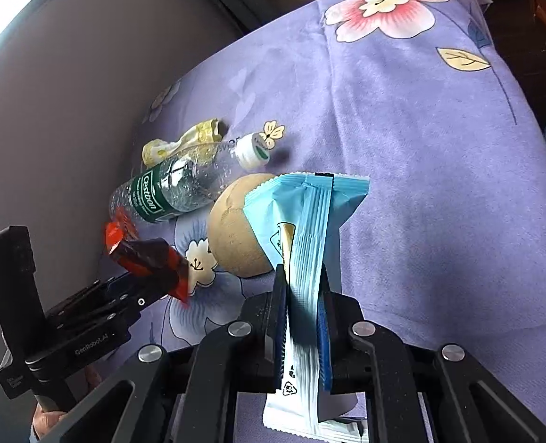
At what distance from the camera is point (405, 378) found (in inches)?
2.17

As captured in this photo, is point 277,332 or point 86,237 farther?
point 86,237

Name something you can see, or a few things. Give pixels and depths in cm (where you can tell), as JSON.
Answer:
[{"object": "green label", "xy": [151, 195], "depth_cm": 29.7}, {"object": "yellow-white wrapper", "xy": [185, 140]}, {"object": "purple floral bedspread", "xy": [423, 132], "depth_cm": 19.8}, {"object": "grey wall", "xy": [45, 109]}, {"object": "blue-and-white wrapper", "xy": [304, 227], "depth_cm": 11.3}, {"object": "red wrapper", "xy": [148, 260], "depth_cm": 20.4}]

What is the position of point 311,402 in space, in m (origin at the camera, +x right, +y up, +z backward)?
(0.013, -0.071, -0.097)

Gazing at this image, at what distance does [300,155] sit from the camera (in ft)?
0.87

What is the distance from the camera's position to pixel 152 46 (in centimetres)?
64.6

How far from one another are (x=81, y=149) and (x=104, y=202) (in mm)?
122

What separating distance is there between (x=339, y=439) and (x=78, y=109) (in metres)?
0.67

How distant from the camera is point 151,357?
6.7 cm

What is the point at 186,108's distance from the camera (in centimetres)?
44.3

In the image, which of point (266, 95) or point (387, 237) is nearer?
point (387, 237)

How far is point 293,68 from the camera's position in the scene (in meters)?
0.32

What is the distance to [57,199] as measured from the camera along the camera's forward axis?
1.429ft

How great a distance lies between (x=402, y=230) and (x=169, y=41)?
0.84m

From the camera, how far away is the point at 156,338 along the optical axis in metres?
0.31

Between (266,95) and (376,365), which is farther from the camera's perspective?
(266,95)

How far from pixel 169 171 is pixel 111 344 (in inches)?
7.20

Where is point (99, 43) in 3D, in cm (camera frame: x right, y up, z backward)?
(-43.1, 41.1, -50.6)
